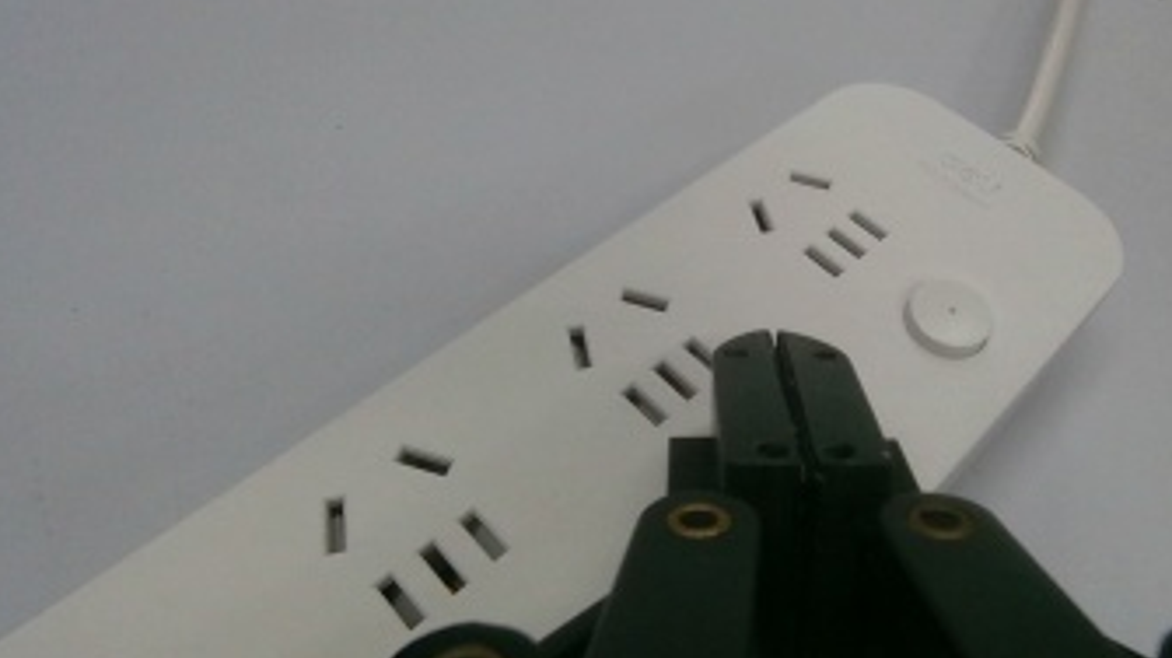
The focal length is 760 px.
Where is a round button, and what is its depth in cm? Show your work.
Location: (942, 320)
Edges: (907, 320), (991, 320)
Apparent size = 991 - 907 = 84 px
Physical size ≈ 1.4 cm
Distance from the camera = focal length * physical size / apparent size = 760 * 1.4 / 84 = 12.7 cm
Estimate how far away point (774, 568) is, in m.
0.078
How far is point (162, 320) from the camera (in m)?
0.150
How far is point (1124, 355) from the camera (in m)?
0.164
